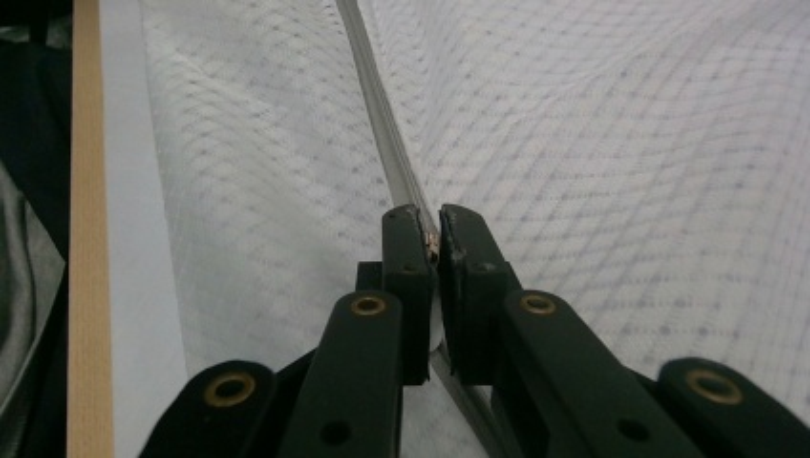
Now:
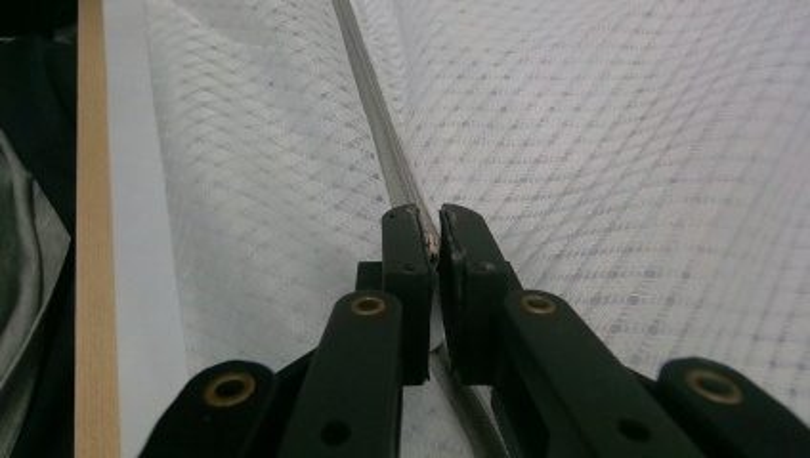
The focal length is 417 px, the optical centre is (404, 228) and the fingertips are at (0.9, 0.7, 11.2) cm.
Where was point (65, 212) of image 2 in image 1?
[58, 234]
